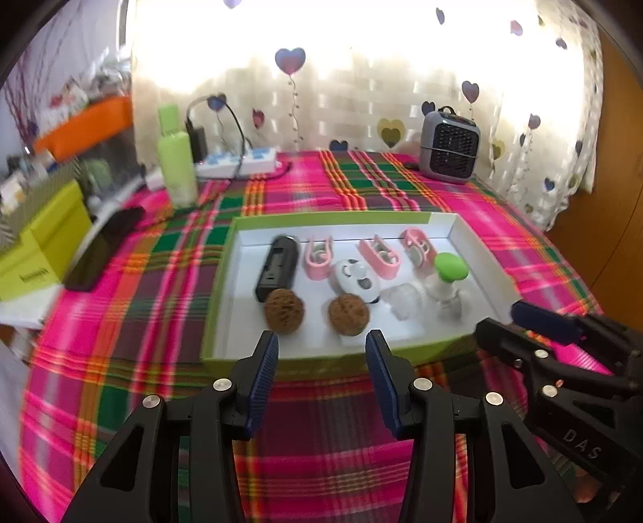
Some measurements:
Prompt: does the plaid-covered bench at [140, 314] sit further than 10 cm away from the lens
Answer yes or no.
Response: yes

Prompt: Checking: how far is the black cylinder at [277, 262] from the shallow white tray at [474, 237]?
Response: about 19.7 cm

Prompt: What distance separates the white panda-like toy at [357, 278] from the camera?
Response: about 18.9 cm

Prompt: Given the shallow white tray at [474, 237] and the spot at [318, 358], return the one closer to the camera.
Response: the spot at [318, 358]

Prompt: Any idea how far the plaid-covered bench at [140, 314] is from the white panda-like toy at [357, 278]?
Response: about 19.7 cm

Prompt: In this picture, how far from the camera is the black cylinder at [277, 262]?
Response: about 20.0 cm

